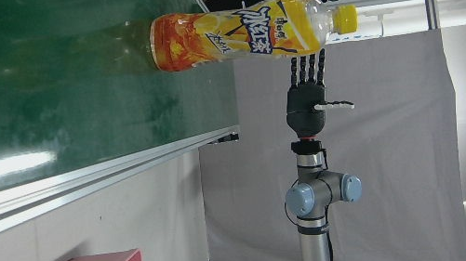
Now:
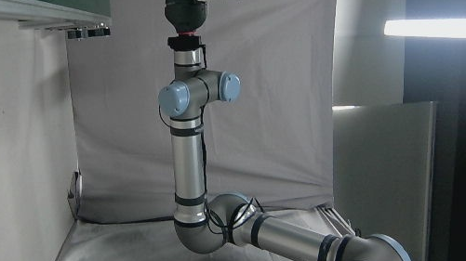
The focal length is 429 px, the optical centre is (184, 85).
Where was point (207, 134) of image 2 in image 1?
[332, 232]
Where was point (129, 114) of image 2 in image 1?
[255, 209]
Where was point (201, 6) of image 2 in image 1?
[319, 114]
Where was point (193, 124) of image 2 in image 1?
[318, 224]
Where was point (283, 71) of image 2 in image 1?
[405, 169]
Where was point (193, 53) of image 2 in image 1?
[315, 156]
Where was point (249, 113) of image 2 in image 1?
[374, 211]
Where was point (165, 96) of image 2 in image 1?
[291, 196]
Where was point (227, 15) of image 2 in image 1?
[344, 116]
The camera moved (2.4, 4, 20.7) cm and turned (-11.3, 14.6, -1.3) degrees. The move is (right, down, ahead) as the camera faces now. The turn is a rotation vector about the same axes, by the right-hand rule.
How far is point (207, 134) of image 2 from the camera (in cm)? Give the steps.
In image 1: (332, 232)
Lens distortion: small
Corrected for the turn = (332, 232) rotated by (11.3, -14.6, 1.3) degrees = (211, 139)
Parallax in y = 139 - 134 = 5 px, too small to triangulate
Estimated depth ≈ 156.0 cm
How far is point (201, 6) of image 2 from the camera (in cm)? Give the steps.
In image 1: (319, 114)
Lens distortion: small
Corrected for the turn = (319, 114) rotated by (11.3, -14.6, 1.3) degrees = (206, 31)
Parallax in y = 31 - 6 = 25 px
Pixels from centre = 31 - 85 = -54 px
Depth = (focal length · move down - pixels from centre · move ahead) / parallax = (429 · 4 - (-54) · 20.7) / 25 = (1716 - (-1117.8)) / 25 = 2833.8 / 25 = 113.4 cm
